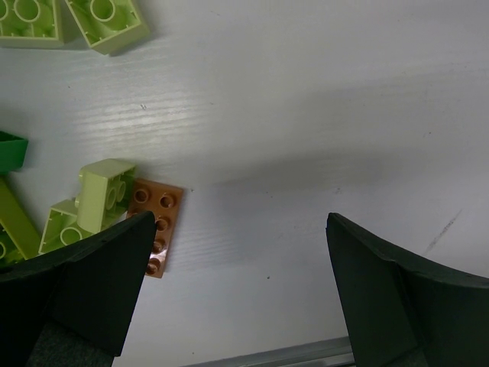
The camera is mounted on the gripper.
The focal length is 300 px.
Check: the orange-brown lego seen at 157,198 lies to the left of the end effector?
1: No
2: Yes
2
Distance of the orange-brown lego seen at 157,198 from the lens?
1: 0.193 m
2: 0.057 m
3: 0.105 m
1
